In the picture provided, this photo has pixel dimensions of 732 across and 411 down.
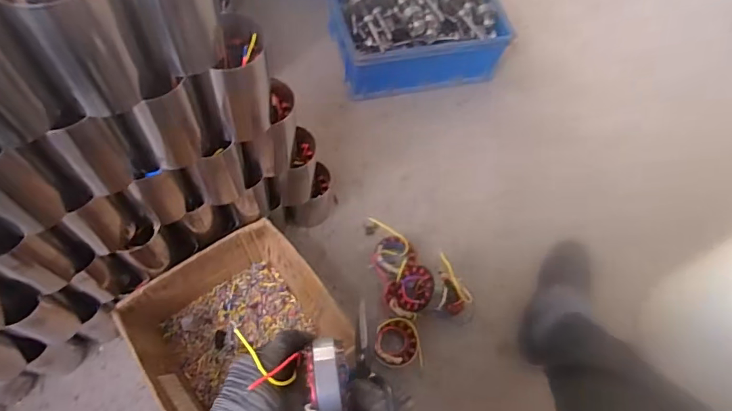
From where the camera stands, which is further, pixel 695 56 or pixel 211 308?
pixel 695 56

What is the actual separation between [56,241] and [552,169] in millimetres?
971

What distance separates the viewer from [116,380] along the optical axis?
30.64 inches

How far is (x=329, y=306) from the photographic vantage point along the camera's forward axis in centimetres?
76.1

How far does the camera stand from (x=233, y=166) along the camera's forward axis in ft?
2.14

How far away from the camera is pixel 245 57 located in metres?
0.51

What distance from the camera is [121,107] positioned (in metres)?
0.46

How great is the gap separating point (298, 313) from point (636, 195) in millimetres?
749

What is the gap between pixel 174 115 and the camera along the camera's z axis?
0.53m

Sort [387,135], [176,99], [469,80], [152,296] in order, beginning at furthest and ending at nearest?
[469,80] → [387,135] → [152,296] → [176,99]

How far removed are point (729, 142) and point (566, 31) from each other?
1.629ft

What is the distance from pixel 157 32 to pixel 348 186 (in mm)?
644

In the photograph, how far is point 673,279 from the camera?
86.6 cm

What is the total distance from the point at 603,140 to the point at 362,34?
2.058ft

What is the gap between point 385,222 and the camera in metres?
1.01

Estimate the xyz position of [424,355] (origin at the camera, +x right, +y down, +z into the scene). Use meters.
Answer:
(0.108, 0.288, 0.869)

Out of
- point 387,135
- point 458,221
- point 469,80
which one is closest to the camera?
point 458,221

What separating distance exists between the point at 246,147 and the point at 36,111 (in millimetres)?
277

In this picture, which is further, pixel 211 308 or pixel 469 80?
pixel 469 80

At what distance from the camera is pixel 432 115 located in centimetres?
114.0

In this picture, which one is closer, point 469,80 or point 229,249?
point 229,249

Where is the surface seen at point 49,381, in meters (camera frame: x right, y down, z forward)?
(-0.569, 0.317, 0.759)

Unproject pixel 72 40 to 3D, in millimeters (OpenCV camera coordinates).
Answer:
(-258, -145, 378)
